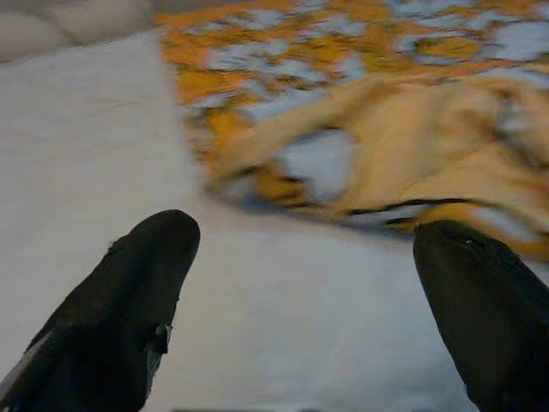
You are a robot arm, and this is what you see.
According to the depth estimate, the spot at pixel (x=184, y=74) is 71.4 centimetres from the camera.
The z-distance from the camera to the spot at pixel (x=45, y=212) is 42.7 centimetres.
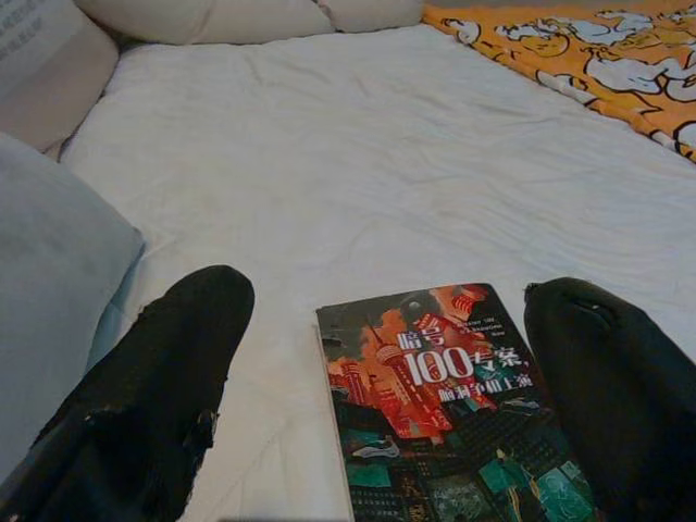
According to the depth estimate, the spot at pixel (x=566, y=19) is 106.8 centimetres from the camera.
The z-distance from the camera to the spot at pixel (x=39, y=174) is 30.0 centimetres.
